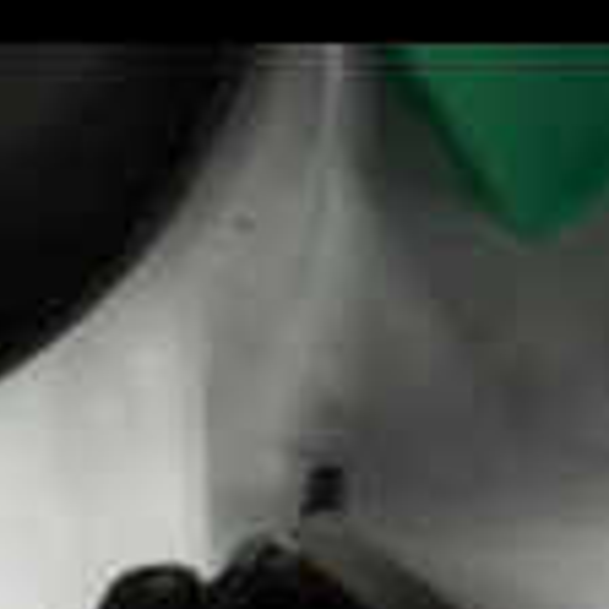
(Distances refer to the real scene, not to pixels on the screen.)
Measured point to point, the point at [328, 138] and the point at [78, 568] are 12.5cm apart.
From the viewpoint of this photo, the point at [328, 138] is 14.4cm away.
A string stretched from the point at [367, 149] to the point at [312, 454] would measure 7.1cm.
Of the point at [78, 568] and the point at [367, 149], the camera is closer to the point at [367, 149].
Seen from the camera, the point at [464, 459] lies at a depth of 15.1cm.
